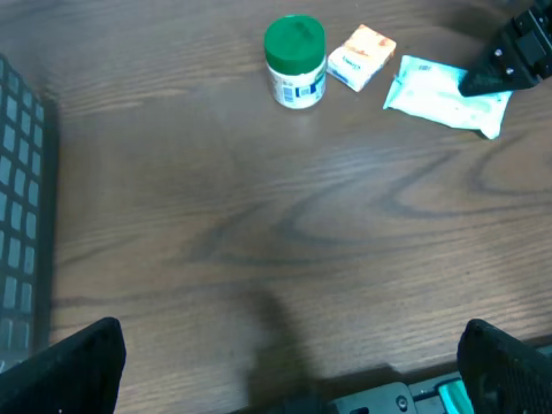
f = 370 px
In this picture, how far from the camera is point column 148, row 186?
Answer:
Estimated at 43.3 centimeters.
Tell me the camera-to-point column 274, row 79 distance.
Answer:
It's roughly 41.8 centimeters from the lens.
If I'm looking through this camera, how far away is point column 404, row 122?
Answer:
Somewhere near 43.2 centimeters.
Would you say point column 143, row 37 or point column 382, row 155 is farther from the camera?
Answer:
Point column 143, row 37 is further away.
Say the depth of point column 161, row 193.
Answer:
42.8 centimeters, roughly.
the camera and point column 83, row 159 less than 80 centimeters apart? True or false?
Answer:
true
